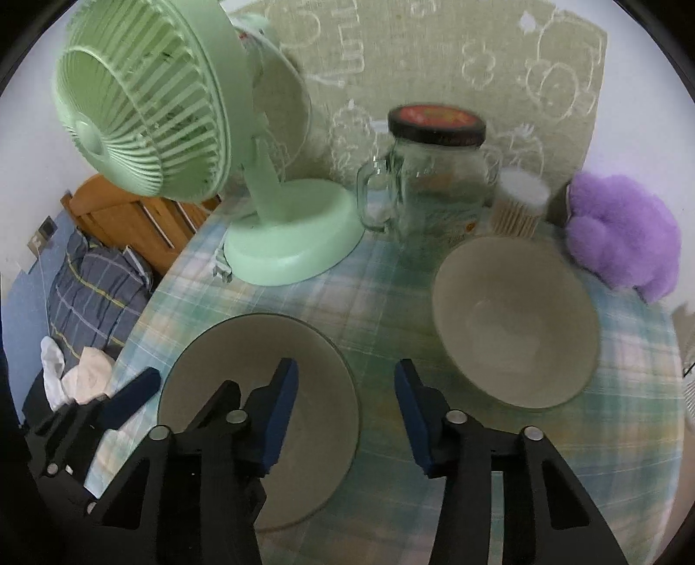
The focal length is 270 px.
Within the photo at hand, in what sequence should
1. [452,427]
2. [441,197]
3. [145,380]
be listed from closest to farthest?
[452,427] < [145,380] < [441,197]

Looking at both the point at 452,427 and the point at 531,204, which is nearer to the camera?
the point at 452,427

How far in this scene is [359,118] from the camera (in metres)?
0.259

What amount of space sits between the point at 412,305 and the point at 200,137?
0.201m

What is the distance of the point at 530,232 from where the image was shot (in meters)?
0.222

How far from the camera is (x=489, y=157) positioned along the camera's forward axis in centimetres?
24.3

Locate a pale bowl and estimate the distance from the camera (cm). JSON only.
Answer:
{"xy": [517, 321], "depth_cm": 17.0}

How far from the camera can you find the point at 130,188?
0.146 metres

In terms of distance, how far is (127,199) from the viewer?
1.496ft

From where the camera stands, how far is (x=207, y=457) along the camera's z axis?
0.056 m

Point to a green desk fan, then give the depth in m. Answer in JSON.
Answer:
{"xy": [277, 234], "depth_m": 0.273}

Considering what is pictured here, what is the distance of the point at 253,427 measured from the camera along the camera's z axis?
73mm

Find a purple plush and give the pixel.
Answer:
[624,243]

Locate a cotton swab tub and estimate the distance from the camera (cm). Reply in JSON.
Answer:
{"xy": [518, 204], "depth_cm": 19.9}

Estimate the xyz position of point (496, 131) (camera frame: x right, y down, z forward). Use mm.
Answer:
(164, -180, 215)

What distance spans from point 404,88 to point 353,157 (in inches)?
4.48

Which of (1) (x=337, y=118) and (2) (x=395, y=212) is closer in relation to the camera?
(2) (x=395, y=212)

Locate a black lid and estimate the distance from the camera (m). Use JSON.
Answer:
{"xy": [437, 134], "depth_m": 0.137}

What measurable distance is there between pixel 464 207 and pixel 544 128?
170 mm

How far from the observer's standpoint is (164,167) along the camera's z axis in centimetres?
11.9

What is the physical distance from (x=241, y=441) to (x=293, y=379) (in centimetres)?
4.2

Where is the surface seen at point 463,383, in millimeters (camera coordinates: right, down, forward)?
(89, 65, 181)
